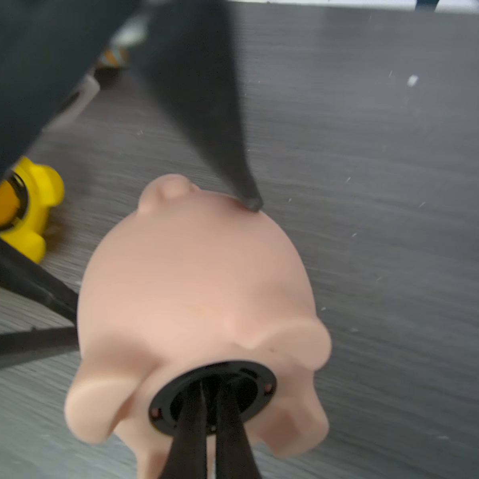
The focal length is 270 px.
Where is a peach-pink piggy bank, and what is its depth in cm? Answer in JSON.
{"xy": [195, 291], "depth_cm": 8.0}
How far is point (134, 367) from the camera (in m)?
0.07
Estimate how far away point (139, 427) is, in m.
0.09
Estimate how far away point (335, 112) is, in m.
0.25
